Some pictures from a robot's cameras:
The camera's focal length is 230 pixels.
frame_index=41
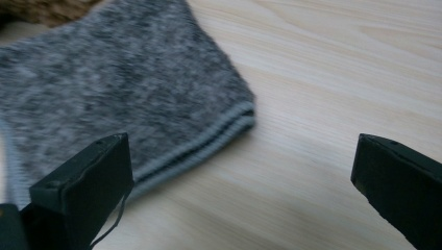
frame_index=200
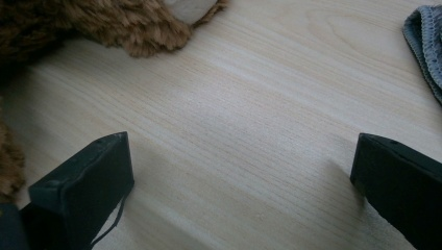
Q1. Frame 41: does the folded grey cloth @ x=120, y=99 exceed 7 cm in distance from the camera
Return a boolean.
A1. True

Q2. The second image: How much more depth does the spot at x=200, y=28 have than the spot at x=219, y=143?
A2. Depth difference is 3.3 cm.

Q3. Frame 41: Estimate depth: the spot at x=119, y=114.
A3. Depth: 12.6 cm.

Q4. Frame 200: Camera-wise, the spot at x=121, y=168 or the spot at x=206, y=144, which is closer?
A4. Going with the spot at x=121, y=168.

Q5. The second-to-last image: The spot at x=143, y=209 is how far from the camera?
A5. Approximately 12.3 cm.

